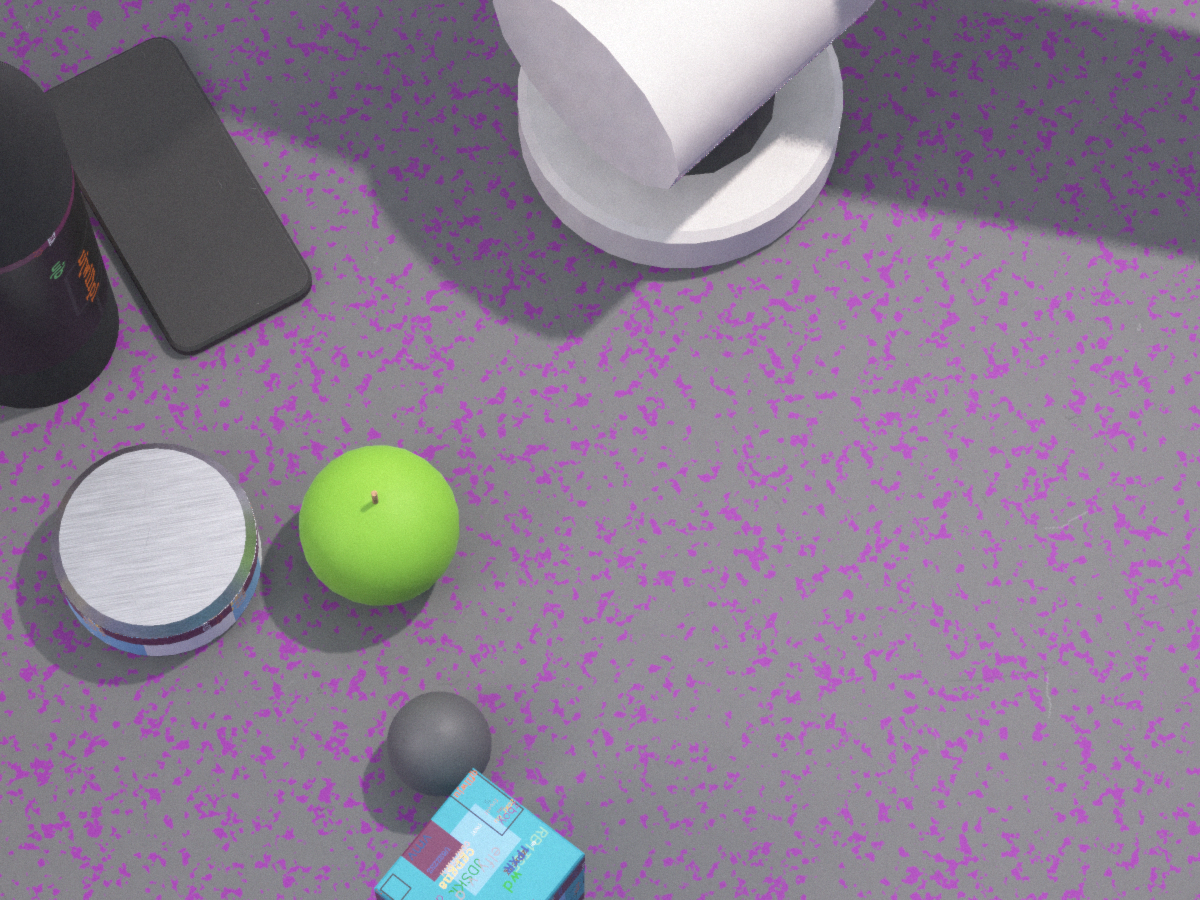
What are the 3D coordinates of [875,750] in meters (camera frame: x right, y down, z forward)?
(0.114, 0.125, 1.443)

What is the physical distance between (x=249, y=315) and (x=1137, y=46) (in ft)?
1.36

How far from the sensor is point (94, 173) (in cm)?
152.0

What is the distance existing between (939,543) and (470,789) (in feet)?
0.81

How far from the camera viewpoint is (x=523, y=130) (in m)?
1.50

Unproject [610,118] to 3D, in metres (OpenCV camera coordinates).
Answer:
(0.004, -0.135, 1.414)

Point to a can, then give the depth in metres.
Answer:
(156, 549), 1.434 metres

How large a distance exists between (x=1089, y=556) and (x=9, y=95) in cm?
49.4

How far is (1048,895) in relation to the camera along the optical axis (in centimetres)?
142.3

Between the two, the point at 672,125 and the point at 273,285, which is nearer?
the point at 672,125

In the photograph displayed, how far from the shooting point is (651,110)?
1370 mm

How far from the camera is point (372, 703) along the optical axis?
1449mm

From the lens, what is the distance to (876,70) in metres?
1.55

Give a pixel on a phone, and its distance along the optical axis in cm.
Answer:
[177,197], 151.7 cm

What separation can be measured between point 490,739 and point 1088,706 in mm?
250

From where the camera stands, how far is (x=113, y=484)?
1.44 meters

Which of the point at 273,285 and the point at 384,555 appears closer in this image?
the point at 384,555

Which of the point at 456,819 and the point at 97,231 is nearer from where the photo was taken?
the point at 456,819

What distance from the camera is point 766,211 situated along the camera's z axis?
58.60 inches
